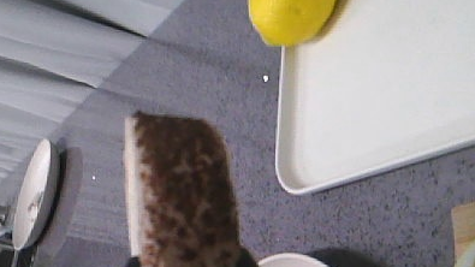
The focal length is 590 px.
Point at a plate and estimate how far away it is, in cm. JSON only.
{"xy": [39, 184], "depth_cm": 109.3}
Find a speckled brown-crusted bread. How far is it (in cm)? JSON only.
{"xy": [180, 202], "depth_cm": 9.9}
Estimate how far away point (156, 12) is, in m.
0.784
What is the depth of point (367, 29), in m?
0.399
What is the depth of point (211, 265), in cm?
9.6
